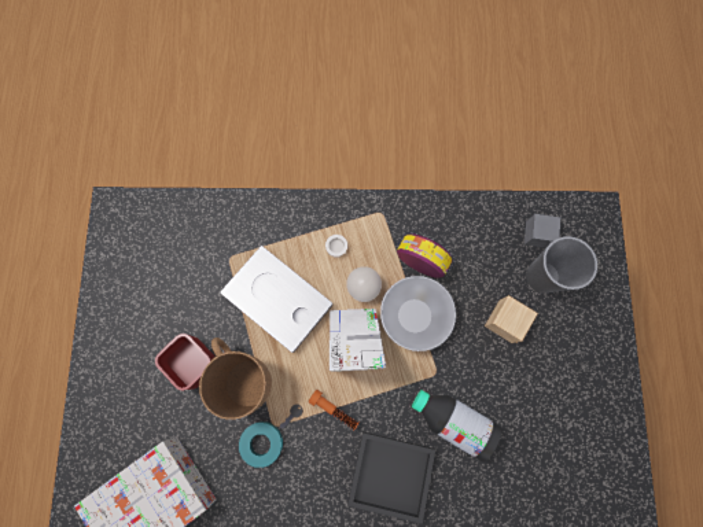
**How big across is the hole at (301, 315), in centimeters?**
3

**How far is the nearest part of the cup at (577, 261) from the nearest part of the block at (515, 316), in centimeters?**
4

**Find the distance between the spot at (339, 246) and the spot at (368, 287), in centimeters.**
11

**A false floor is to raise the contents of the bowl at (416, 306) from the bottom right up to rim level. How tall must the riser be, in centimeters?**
4

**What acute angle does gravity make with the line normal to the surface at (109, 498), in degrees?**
0

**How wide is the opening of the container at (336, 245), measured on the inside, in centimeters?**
3

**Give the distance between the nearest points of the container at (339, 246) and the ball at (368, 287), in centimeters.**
4

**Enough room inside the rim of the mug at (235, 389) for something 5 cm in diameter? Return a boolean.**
true

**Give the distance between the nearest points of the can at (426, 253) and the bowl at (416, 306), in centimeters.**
1

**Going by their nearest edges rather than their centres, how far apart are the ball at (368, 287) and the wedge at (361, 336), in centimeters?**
2

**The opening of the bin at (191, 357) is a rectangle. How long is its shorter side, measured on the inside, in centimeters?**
6

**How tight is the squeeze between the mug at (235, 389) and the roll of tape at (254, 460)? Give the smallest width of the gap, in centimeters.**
2

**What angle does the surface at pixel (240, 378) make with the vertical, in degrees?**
90

